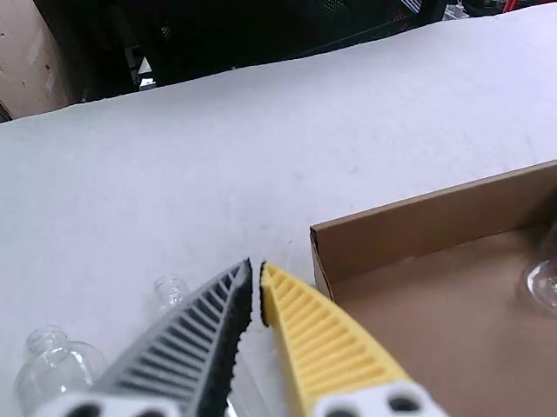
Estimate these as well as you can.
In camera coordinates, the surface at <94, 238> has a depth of 279 millimeters.
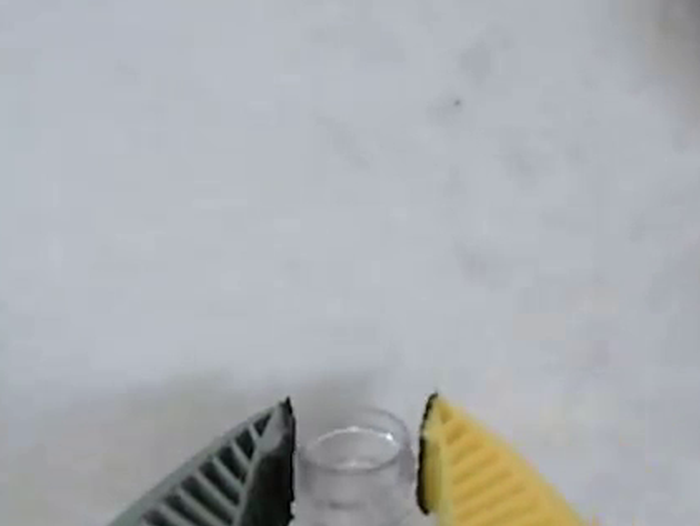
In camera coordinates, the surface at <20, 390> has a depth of 136 millimeters.
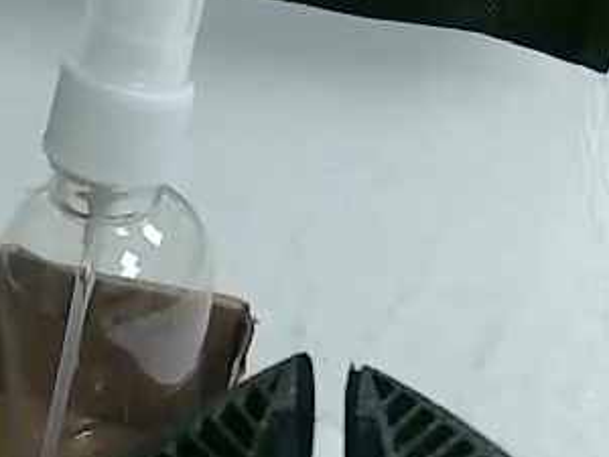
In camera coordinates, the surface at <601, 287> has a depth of 323 millimeters.
